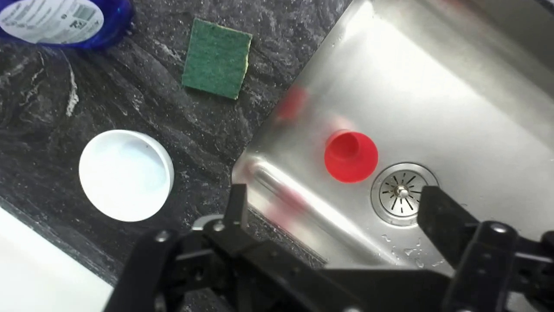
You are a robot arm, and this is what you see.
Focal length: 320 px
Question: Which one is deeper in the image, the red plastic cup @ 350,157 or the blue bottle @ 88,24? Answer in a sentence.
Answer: Of the blue bottle @ 88,24 and the red plastic cup @ 350,157, the more distant from the viewpoint is the red plastic cup.

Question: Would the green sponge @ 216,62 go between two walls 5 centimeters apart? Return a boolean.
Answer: false

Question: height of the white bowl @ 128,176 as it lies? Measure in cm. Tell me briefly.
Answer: As it sits, the white bowl @ 128,176 is 5.1 centimeters tall.

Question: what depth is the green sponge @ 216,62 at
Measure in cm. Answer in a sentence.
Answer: Measured from the camera, the green sponge @ 216,62 is 37.5 centimeters away.

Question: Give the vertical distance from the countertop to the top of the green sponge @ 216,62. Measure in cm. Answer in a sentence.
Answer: The top of the green sponge @ 216,62 is 1.9 centimeters above the countertop.

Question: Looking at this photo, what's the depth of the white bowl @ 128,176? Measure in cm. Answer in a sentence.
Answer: Looking through the camera, the white bowl @ 128,176 is about 43.4 centimeters away.

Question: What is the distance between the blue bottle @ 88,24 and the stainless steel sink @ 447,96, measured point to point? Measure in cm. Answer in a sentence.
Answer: The 3D distance between the blue bottle @ 88,24 and the stainless steel sink @ 447,96 comes to 50.0 centimeters.

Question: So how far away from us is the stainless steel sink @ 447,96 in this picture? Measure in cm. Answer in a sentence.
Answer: In camera coordinates, the stainless steel sink @ 447,96 has a depth of 50.4 centimeters.

